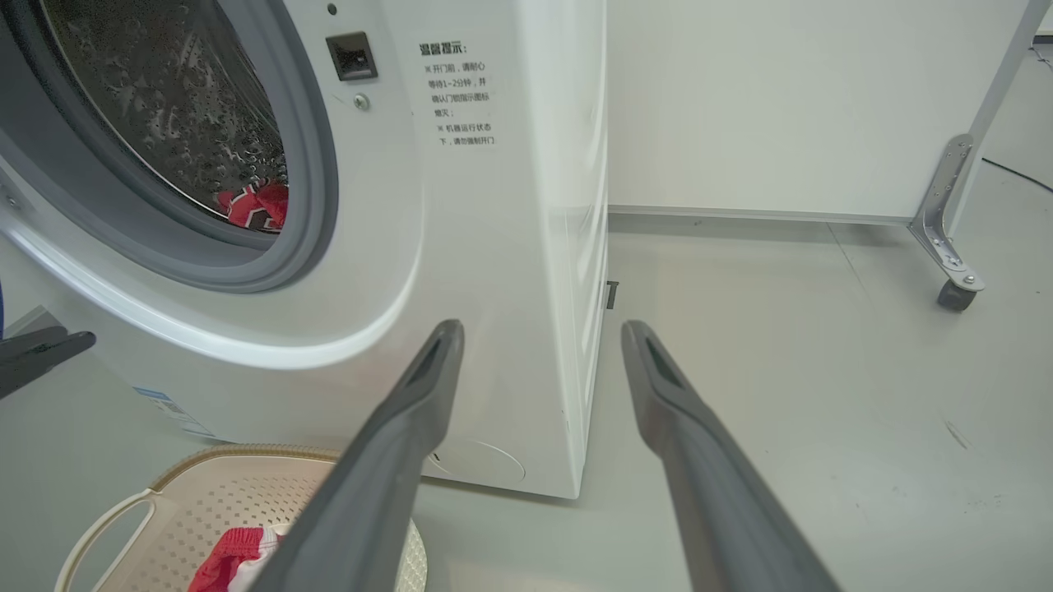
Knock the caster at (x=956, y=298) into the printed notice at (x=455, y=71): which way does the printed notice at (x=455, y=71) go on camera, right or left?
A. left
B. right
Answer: A.
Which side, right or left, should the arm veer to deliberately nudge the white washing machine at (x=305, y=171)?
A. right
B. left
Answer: B.
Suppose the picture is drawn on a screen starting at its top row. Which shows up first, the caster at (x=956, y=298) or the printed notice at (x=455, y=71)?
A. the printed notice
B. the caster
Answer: A.
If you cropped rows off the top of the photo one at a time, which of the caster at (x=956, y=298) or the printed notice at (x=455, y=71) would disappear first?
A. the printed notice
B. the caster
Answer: A.
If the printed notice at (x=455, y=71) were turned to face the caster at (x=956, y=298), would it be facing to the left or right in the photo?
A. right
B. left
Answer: A.
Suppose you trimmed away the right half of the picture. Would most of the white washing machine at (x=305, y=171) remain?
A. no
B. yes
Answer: B.
